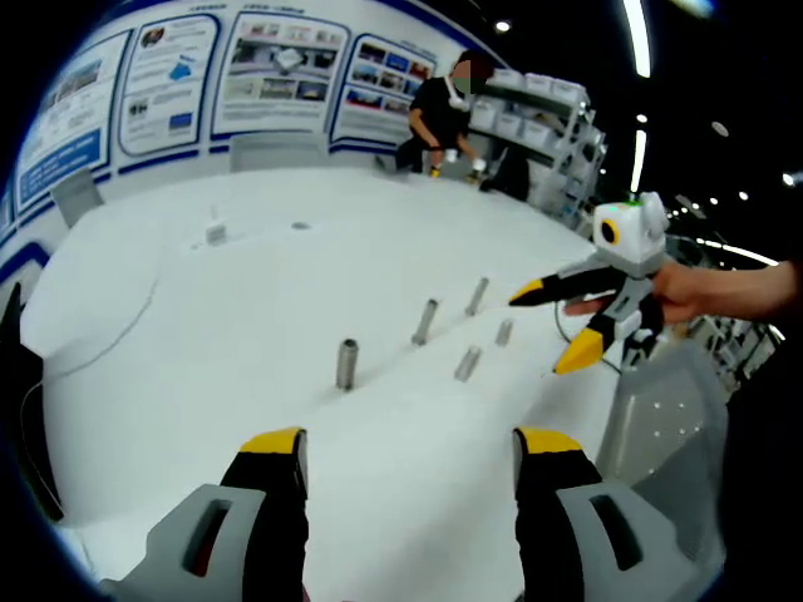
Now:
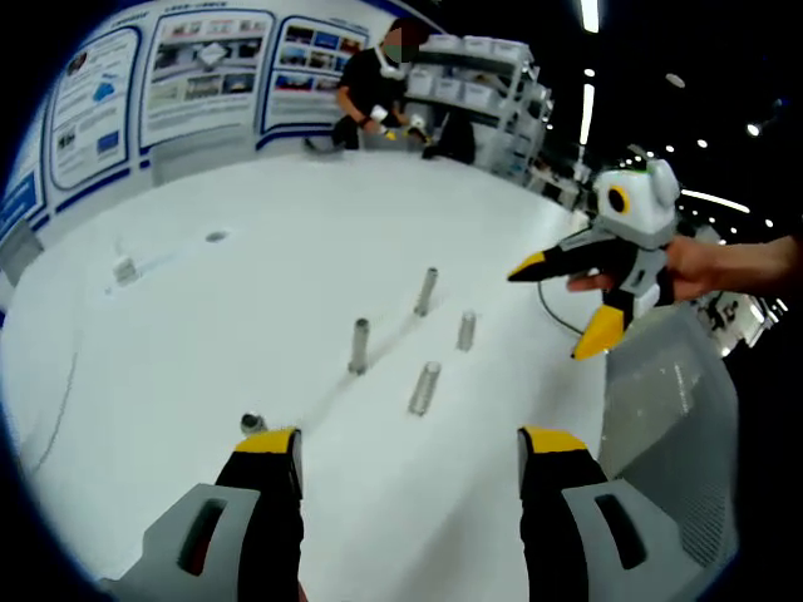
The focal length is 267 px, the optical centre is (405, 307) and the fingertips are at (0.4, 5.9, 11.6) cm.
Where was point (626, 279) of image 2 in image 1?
[611, 304]
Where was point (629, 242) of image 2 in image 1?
[619, 271]
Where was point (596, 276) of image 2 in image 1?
[590, 301]
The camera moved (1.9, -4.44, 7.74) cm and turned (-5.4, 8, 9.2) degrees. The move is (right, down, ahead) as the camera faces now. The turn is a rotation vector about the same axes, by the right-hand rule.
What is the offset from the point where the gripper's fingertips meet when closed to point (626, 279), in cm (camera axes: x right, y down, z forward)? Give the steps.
Match in image 1: (611, 304)
Lens distortion: too large to triangulate
Depth ~ 16.2 cm
Right of the camera ~ 18.1 cm
Down from the camera ~ -2.3 cm
Offset = (right, down, depth) - fingertips = (18.1, -2.3, 16.2) - (0.4, 5.9, 11.6) = (17.7, -8.2, 4.6) cm
Between the fingers? no
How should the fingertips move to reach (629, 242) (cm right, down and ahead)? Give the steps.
Match in image 1: (619, 271)
Lens distortion: too large to triangulate
Depth ~ 18.1 cm
Right of the camera ~ 21.2 cm
Down from the camera ~ -6.1 cm
Offset = (right, down, depth) - fingertips = (21.2, -6.1, 18.1) - (0.4, 5.9, 11.6) = (20.8, -12.0, 6.5) cm
Between the fingers? no
